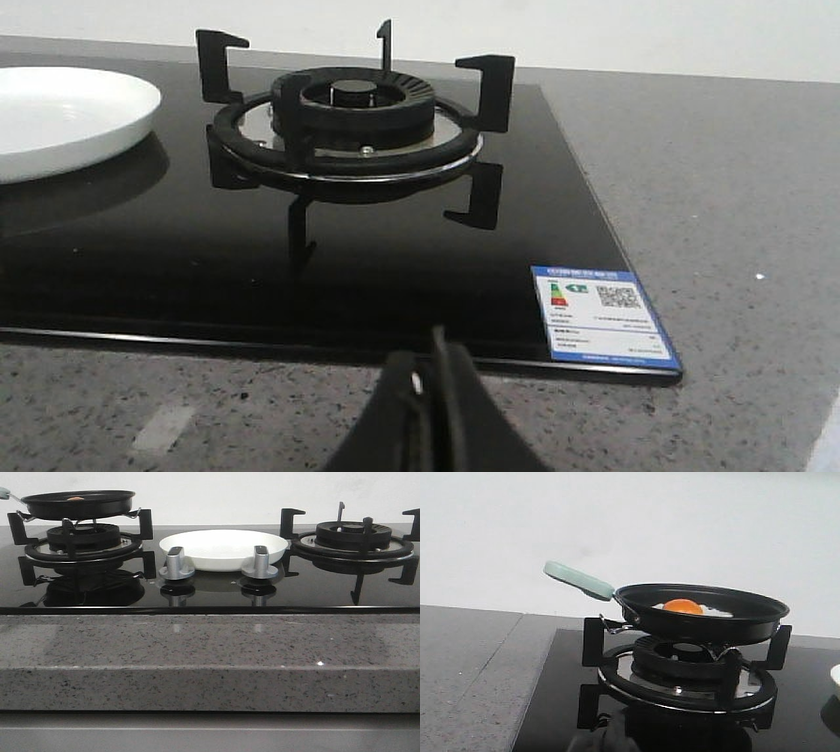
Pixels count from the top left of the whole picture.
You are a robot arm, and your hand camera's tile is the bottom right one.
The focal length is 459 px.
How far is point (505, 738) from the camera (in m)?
0.340
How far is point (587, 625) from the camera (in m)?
0.438
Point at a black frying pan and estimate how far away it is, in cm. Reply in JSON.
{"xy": [709, 629], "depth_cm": 38.0}
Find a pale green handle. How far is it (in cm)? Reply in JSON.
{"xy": [577, 576], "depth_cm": 37.9}
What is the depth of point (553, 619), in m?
0.713
